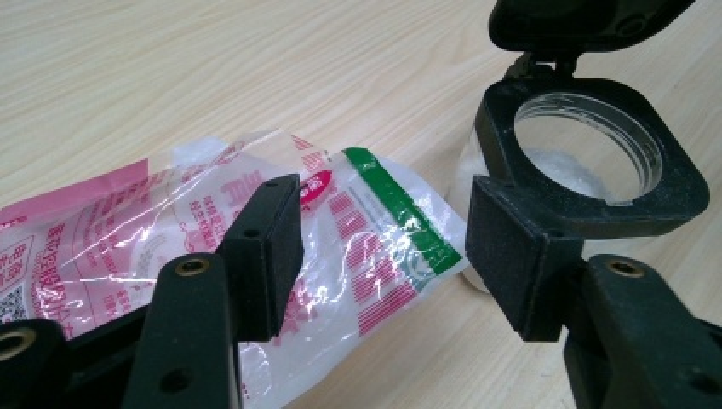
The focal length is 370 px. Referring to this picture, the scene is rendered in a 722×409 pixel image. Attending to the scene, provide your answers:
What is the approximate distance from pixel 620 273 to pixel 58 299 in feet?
0.639

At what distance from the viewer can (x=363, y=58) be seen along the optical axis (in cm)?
29.7

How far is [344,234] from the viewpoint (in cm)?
16.1

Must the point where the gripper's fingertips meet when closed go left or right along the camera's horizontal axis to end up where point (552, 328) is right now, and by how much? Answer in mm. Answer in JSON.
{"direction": "right", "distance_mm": 32}

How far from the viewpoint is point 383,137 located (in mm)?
253

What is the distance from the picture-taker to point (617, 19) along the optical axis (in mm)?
157

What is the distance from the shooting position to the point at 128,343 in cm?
6.8

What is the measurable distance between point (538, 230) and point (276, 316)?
58 millimetres

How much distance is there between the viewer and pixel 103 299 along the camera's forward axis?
0.512 feet

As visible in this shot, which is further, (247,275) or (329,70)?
(329,70)

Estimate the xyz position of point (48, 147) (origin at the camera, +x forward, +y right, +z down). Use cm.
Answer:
(23.7, -20.2, -3.7)

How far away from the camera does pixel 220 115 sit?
0.258 m

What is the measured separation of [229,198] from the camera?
0.562 feet

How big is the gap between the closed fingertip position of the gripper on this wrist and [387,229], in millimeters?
44

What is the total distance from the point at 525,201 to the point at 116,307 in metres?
0.165

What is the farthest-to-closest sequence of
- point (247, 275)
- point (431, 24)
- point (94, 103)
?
point (431, 24) > point (94, 103) > point (247, 275)

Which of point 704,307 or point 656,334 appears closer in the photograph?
point 656,334

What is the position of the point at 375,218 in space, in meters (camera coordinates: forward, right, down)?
(0.162, 0.006, 0.006)

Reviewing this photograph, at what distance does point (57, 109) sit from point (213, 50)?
117mm

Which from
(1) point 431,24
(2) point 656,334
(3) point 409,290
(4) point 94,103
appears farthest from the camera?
(1) point 431,24

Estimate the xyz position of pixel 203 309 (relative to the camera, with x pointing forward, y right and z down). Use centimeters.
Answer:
(6.2, -2.6, 1.7)

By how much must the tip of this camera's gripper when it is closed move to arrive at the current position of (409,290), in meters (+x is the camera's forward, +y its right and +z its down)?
(0.031, 0.009, 0.026)

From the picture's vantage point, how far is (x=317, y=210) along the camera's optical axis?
0.170 metres

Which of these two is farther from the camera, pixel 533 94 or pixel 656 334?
pixel 533 94

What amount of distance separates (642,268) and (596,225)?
65 millimetres

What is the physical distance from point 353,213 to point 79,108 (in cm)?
22.6

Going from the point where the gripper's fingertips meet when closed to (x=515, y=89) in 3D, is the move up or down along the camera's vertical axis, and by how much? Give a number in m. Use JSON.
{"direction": "up", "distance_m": 0.057}
